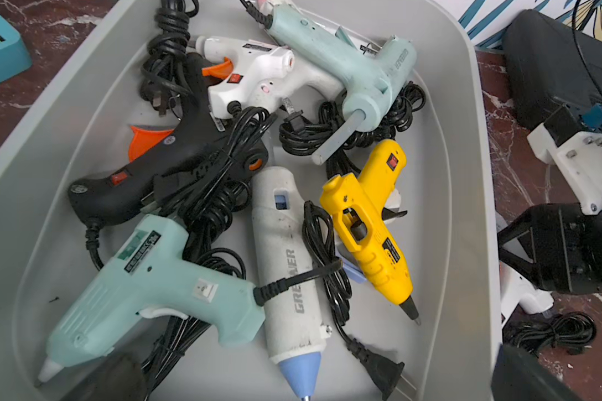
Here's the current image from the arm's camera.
Would a gripper entering from the left border of the photo reach the mint glue gun at [146, 284] sooner than one entering from the right border?
yes
Reading the objects left to right like words in a sentence, does the white glue gun at [268, 76] come after or before the mint glue gun at [146, 284]?
after
If you push the white glue gun at [268, 76] sideways from its right side, as seen from the camera, does it move away from the gripper or toward the gripper?
away from the gripper
